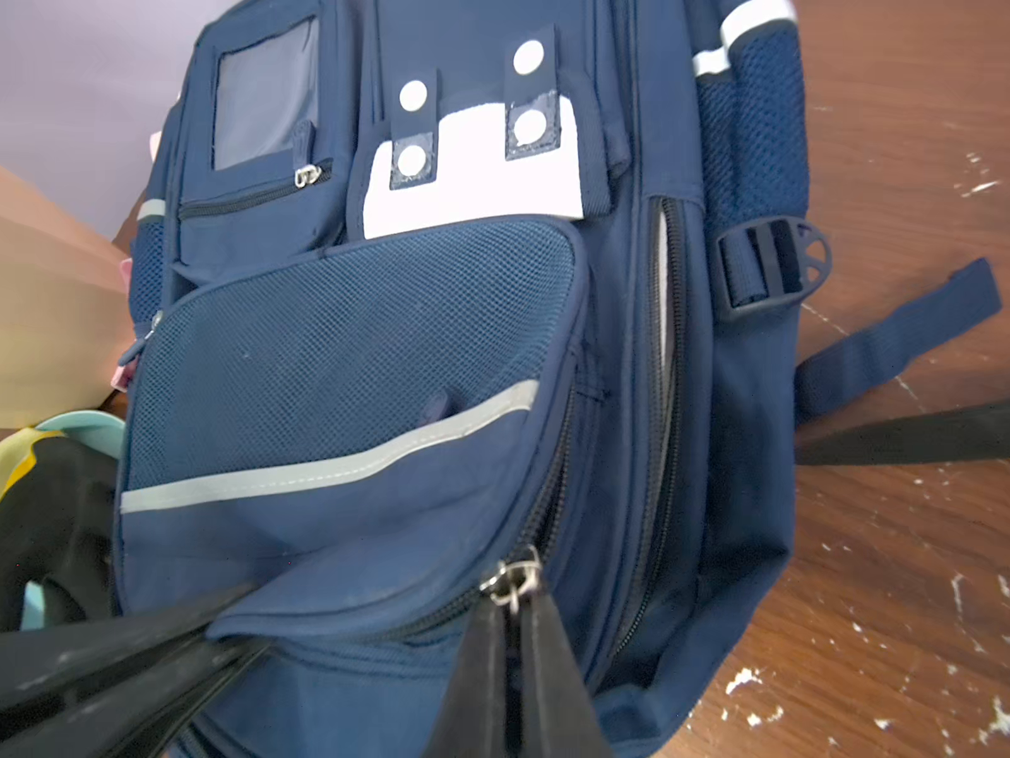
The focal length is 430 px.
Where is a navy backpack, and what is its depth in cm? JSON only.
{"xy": [481, 256], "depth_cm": 14.4}
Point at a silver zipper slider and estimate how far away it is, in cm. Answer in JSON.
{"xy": [514, 580], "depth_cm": 9.1}
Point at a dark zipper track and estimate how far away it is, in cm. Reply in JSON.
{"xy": [224, 206], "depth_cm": 26.6}
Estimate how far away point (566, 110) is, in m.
0.18
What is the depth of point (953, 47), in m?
0.25
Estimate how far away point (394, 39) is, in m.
0.23
